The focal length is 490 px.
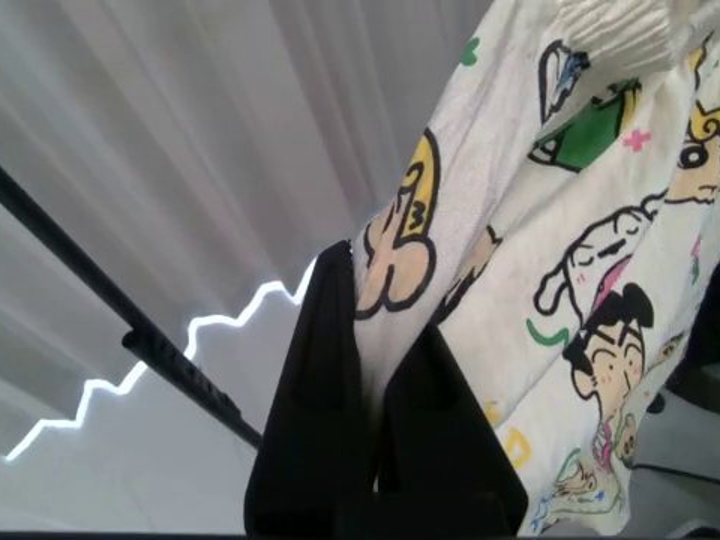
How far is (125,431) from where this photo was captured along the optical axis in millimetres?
1242

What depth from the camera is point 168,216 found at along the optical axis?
1232 millimetres

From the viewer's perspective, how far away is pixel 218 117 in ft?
3.719

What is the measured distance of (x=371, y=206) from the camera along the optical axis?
161.6cm

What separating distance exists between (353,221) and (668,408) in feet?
3.190

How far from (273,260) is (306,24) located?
2.244 ft

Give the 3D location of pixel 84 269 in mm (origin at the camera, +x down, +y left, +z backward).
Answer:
(-1, 281, -469)

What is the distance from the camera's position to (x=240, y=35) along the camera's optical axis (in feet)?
3.395

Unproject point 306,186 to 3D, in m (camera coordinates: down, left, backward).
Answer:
(-0.245, 0.161, -1.432)

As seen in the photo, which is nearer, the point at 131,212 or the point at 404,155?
the point at 131,212

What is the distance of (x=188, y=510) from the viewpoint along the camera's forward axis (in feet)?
3.607

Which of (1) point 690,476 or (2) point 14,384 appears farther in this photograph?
(2) point 14,384

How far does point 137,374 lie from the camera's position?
4.376 feet

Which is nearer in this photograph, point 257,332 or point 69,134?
point 69,134

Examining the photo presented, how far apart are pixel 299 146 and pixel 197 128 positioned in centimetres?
29.6

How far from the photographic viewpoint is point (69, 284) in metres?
1.182

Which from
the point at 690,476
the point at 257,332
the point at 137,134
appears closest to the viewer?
the point at 690,476

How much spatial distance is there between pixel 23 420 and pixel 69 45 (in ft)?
3.489

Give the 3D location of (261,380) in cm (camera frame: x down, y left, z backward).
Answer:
(29.6, 26.6, -128.3)

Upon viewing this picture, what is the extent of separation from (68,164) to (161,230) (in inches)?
11.51

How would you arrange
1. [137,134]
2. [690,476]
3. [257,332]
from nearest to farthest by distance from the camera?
[690,476], [137,134], [257,332]

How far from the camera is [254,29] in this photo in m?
1.043

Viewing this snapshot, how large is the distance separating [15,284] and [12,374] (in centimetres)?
32.3
